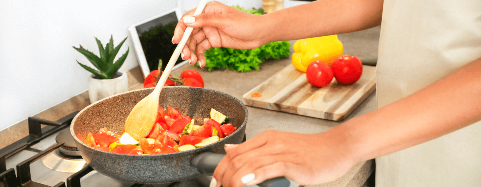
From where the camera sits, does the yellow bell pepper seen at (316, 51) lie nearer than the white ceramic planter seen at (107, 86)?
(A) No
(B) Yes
(A) No
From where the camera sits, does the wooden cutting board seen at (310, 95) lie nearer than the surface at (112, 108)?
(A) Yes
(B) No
(B) No
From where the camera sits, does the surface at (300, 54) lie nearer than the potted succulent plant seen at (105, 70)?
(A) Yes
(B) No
(B) No
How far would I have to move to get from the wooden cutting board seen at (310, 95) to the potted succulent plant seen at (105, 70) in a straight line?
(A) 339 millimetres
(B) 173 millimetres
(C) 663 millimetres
(A) 339 millimetres
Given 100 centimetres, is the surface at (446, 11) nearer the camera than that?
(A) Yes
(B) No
(A) Yes
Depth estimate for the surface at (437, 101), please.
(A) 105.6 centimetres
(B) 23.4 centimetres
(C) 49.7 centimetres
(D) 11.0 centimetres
(C) 49.7 centimetres
